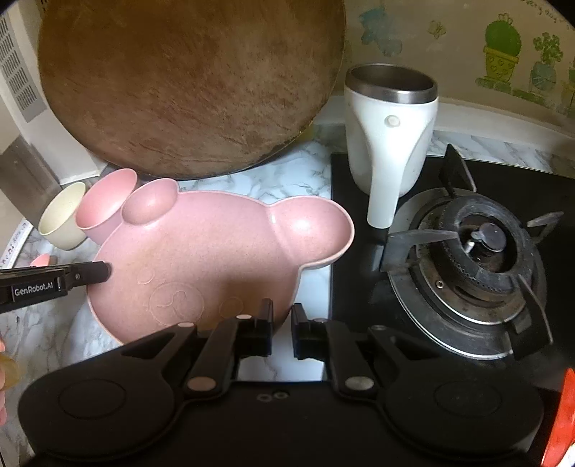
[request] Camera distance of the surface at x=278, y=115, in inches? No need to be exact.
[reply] 11 in
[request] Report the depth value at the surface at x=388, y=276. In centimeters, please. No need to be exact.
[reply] 23 cm
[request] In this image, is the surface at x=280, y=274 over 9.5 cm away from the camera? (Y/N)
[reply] Y
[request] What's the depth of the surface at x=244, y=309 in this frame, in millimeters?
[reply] 189 mm
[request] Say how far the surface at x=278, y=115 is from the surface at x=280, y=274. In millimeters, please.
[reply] 201 mm
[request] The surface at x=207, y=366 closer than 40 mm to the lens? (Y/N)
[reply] N
